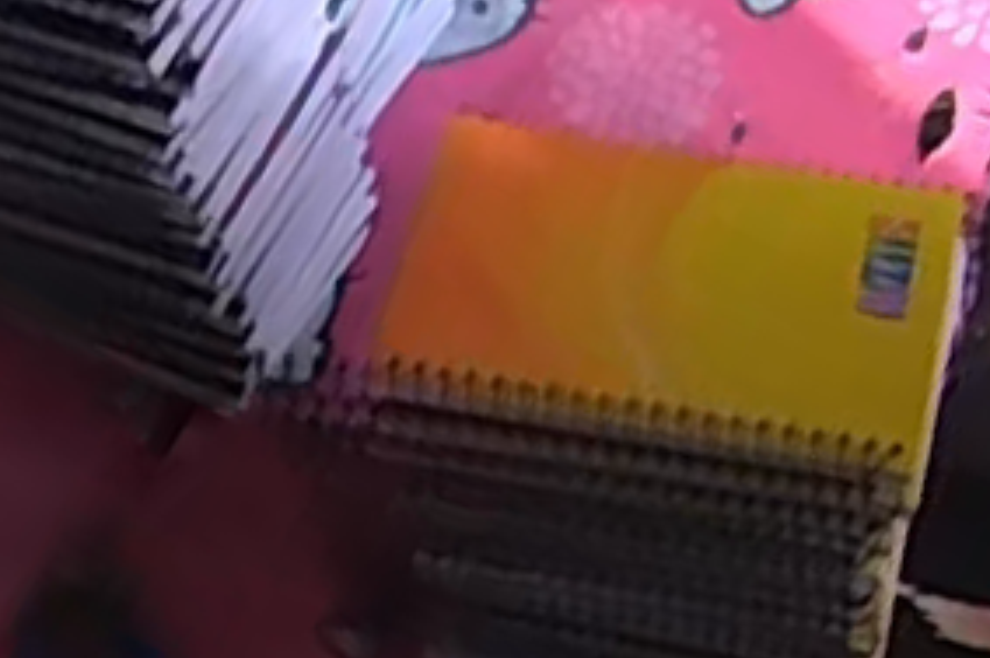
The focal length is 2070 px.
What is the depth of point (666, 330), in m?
0.485
